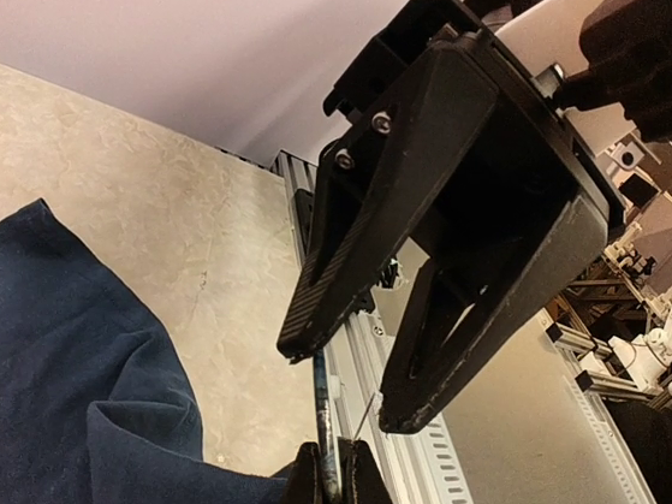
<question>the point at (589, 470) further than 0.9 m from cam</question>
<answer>no</answer>
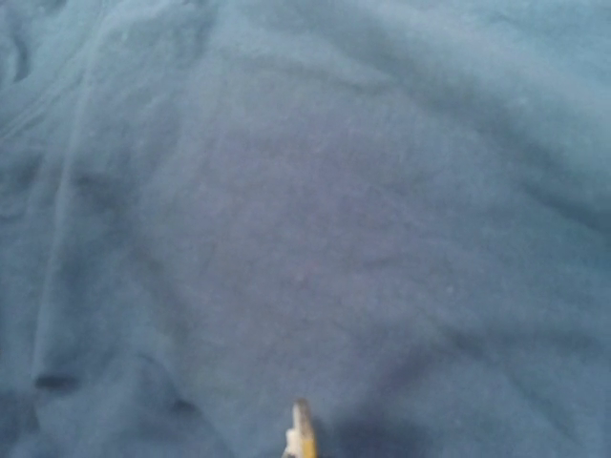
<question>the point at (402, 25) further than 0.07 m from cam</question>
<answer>yes</answer>
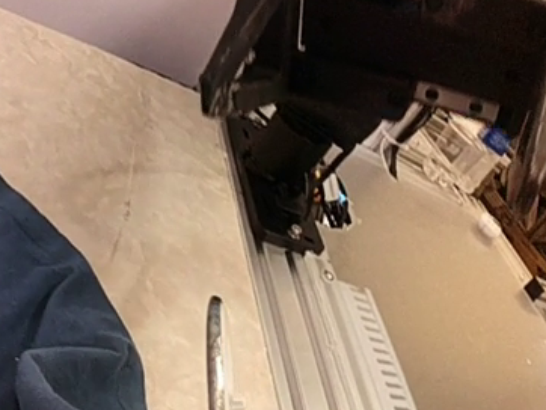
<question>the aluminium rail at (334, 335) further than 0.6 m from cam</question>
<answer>no</answer>
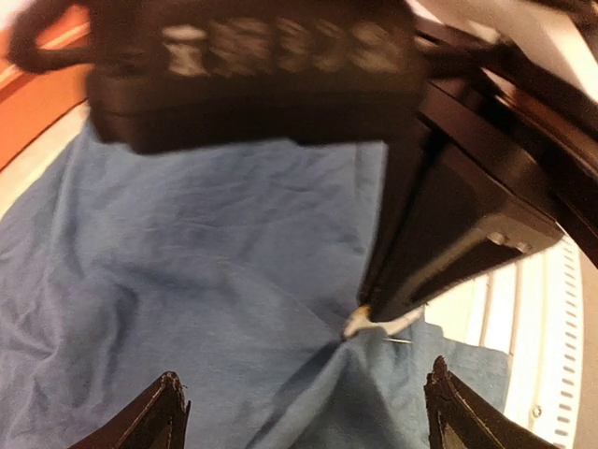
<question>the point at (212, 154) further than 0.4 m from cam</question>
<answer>no</answer>
